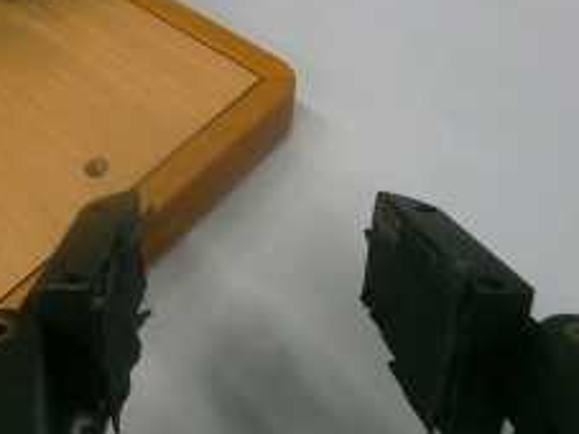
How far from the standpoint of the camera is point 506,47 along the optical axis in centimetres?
19.5

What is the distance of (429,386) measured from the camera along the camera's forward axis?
80 millimetres

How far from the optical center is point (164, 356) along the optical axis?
0.417 ft

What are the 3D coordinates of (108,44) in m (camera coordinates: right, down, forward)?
(-0.052, -0.050, 0.153)

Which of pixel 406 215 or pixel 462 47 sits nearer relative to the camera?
pixel 406 215

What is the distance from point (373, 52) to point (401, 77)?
0.01m

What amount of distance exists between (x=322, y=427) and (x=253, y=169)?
7.1 cm

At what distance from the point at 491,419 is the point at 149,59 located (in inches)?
4.76

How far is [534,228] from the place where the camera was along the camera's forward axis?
15.5 centimetres

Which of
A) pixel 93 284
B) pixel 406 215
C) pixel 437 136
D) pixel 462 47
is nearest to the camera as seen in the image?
pixel 93 284

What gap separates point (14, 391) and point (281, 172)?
0.376 feet

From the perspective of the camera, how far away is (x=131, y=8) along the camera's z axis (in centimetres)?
16.3

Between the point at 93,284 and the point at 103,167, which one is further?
the point at 103,167

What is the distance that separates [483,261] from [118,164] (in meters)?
0.09

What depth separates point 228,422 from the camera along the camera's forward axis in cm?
12.1

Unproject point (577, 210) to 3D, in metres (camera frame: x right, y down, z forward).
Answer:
(0.075, -0.002, 0.160)

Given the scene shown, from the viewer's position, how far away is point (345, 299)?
139 millimetres

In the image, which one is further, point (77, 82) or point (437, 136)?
point (437, 136)

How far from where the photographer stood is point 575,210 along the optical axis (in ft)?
0.52

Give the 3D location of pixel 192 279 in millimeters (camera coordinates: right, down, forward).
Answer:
(-25, 16, 138)

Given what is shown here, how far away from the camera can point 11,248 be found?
0.12m

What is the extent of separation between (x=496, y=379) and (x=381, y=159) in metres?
0.10

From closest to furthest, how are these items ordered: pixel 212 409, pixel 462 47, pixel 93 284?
pixel 93 284 → pixel 212 409 → pixel 462 47
